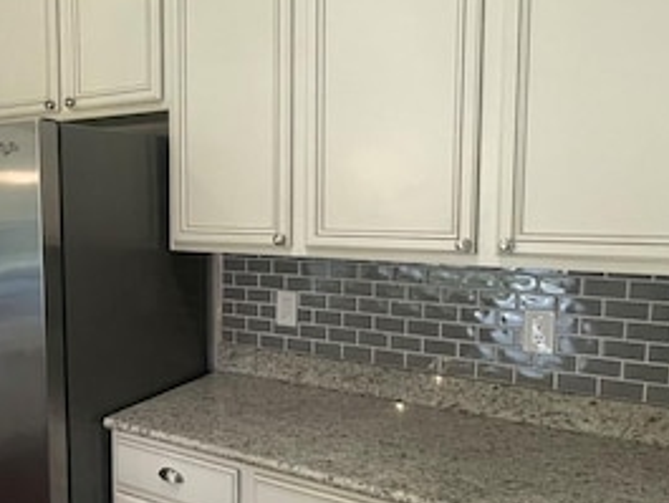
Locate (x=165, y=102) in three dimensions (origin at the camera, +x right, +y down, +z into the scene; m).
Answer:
(-0.53, -0.46, 2.07)

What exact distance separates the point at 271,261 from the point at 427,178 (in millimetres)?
739

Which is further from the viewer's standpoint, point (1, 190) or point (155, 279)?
point (155, 279)

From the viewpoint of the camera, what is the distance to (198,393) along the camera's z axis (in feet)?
6.98

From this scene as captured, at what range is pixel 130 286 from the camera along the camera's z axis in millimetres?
1960

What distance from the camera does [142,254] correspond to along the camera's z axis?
2.01 metres

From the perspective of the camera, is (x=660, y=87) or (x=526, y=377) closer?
(x=660, y=87)

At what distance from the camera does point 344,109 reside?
72.1 inches

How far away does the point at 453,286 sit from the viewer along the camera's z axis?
208 centimetres

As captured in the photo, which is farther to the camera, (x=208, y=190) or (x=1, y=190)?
(x=208, y=190)

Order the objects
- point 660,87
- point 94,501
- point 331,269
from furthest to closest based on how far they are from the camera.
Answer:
point 331,269 → point 94,501 → point 660,87

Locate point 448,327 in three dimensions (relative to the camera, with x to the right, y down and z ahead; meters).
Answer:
(0.30, 0.22, 2.09)

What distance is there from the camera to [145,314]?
2.03 metres

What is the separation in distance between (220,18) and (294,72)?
29 cm

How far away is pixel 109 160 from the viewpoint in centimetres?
187

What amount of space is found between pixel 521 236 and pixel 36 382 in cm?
124

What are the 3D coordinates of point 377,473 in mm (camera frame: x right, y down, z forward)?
(83, 499, 1603)

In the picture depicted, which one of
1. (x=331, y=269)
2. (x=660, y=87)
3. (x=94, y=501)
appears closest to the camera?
(x=660, y=87)

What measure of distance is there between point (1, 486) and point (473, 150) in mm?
1530

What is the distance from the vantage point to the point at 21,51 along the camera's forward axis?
2277 millimetres

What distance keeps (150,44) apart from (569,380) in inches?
59.7

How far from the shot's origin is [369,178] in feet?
5.98

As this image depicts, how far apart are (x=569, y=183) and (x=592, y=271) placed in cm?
24
